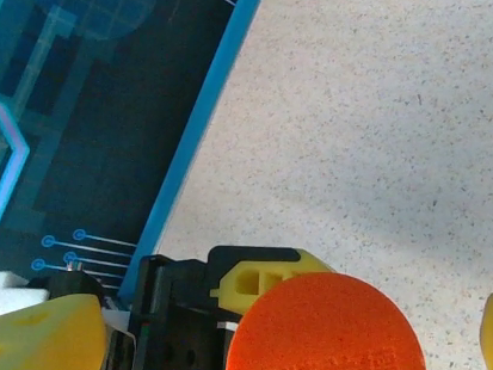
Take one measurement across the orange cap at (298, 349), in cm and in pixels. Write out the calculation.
Real span ≈ 4.4 cm
Endpoints: (229, 349), (420, 349)
Apparent span = 420 − 229 = 191 px
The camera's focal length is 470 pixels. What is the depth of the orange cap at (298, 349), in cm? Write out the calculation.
Distance = focal length × real span / apparent span = 470 × 4.4 / 191 = 10.8 cm
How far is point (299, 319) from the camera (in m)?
0.11
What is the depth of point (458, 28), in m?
0.44
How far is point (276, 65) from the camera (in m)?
0.63
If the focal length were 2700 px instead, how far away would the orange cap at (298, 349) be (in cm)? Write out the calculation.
Distance = focal length × real span / apparent span = 2700 × 4.4 / 191 = 62.2 cm
